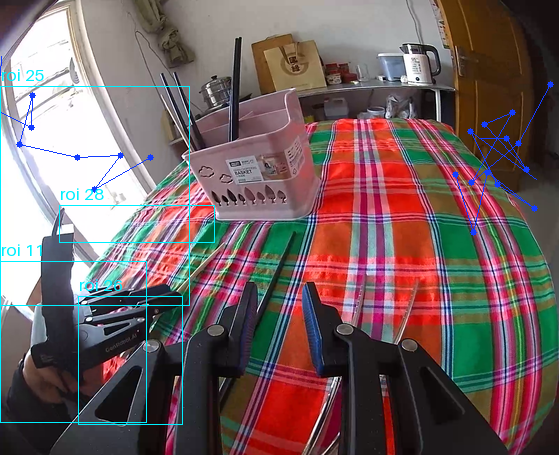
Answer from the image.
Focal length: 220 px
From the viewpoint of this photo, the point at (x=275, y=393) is 0.127 m away.
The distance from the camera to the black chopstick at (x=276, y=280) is 0.201 m.
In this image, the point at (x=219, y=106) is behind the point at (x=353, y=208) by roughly 0.917 m.
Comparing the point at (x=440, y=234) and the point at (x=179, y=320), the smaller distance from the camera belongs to the point at (x=440, y=234).
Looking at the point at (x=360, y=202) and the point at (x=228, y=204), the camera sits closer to the point at (x=360, y=202).
